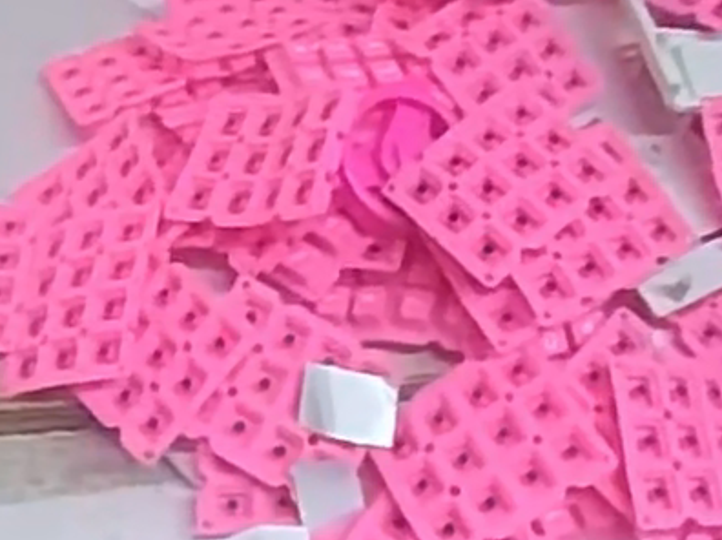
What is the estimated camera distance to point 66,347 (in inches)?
14.41

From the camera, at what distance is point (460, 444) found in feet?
1.176

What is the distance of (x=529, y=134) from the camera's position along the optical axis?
1.225ft

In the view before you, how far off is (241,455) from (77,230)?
91 mm

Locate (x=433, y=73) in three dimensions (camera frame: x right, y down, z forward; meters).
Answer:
(0.025, -0.068, 0.409)

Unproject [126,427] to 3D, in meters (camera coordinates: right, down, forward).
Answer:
(-0.069, 0.046, 0.357)

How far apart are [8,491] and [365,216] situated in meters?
0.140

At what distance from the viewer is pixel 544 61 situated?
0.412 metres

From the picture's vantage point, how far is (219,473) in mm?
370

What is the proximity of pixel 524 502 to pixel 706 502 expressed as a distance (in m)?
0.054

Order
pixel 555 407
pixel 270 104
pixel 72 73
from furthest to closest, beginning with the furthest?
pixel 72 73 → pixel 270 104 → pixel 555 407

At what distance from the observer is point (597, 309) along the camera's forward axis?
1.229 feet

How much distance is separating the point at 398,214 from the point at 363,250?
0.069 feet

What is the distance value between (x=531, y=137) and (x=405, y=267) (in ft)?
0.193

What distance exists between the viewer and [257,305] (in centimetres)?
37.3

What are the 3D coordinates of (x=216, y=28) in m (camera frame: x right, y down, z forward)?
(-0.056, -0.093, 0.452)

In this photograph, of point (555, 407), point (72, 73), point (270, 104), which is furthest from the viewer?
point (72, 73)

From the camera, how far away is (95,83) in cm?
44.4

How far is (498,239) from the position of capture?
35.8cm

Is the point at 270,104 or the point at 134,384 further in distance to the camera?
the point at 270,104

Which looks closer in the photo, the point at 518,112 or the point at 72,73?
the point at 518,112
